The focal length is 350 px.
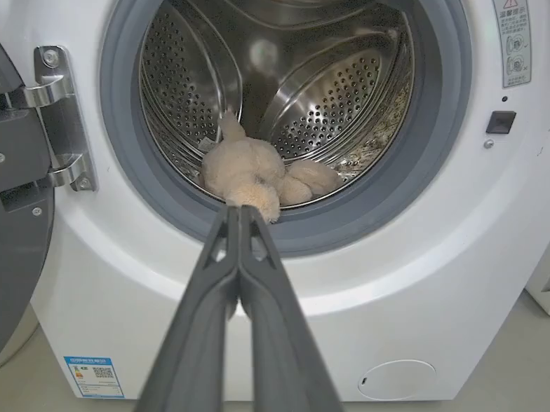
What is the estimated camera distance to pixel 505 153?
361 mm

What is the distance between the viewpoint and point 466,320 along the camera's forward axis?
0.468 metres

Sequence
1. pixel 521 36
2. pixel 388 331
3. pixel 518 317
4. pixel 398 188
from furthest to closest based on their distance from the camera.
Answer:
pixel 518 317, pixel 388 331, pixel 398 188, pixel 521 36

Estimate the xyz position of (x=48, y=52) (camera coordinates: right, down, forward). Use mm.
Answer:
(-195, -132, 274)

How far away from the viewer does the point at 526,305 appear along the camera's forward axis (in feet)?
2.633

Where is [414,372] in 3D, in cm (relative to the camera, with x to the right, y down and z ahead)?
(20.4, 24.5, 52.8)

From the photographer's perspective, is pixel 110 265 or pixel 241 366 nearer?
pixel 110 265

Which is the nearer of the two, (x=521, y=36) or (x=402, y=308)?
(x=521, y=36)

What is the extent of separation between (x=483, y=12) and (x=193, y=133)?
13.73 inches

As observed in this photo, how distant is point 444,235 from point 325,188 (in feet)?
0.512

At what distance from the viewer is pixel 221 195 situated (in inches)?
18.36

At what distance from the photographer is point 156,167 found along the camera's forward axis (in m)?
0.377

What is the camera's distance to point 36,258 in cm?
30.2

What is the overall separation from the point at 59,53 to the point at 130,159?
111 mm

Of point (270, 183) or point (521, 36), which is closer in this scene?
point (521, 36)

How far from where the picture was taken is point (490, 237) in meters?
0.392

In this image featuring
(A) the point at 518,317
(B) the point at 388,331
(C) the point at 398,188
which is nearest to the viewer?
(C) the point at 398,188

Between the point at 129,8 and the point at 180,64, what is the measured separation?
5.69 inches

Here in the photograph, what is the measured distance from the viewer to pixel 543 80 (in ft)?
1.047

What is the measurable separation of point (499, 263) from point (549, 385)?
420mm

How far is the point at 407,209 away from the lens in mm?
394

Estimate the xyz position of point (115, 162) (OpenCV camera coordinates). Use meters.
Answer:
(-0.164, -0.044, 0.340)

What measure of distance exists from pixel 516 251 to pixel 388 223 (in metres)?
0.147
